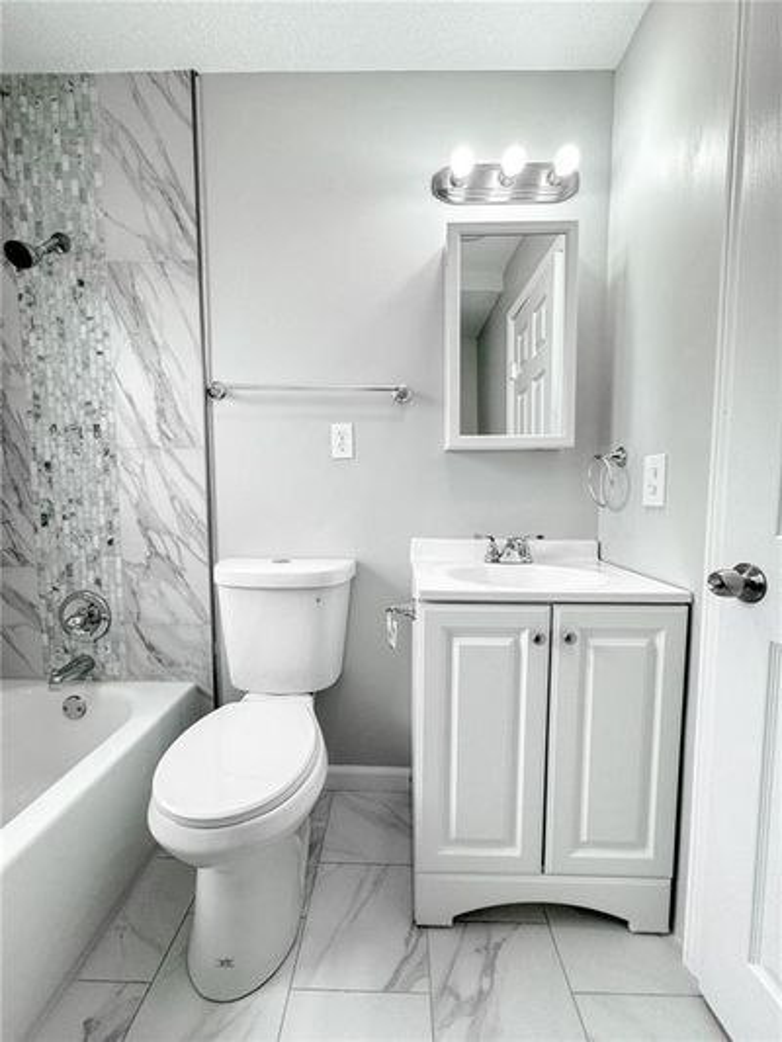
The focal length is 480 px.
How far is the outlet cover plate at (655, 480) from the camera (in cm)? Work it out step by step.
Edge pixels: (655, 453), (653, 508)
Physical size ≈ 13.7 cm
Size in pixels = sqrt((655 - 653)^2 + (508 - 453)^2) = 55 px
Depth = focal length * physical size / size in pixels = 480 * 13.7 / 55 = 119.6 cm
